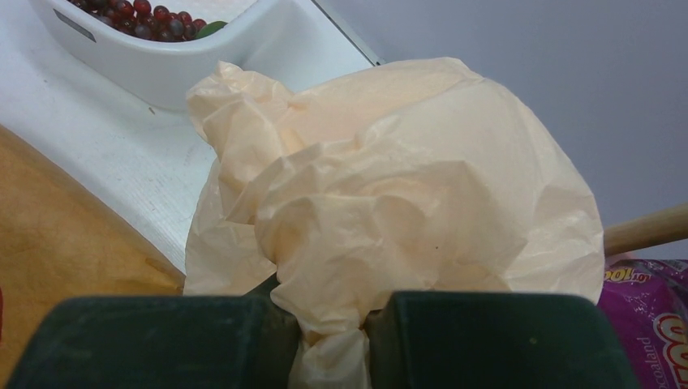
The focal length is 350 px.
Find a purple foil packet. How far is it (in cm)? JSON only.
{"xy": [641, 304], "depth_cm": 27.1}
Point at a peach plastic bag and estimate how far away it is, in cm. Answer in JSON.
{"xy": [395, 181], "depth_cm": 7.2}
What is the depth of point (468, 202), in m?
0.077
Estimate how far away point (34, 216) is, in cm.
28.6
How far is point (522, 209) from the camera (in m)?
0.083
